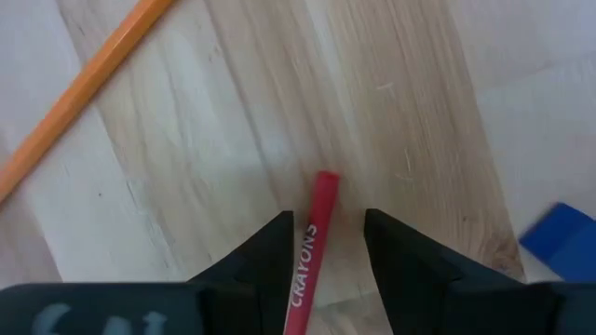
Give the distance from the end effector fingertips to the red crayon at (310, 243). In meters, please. 0.010 m, roughly.
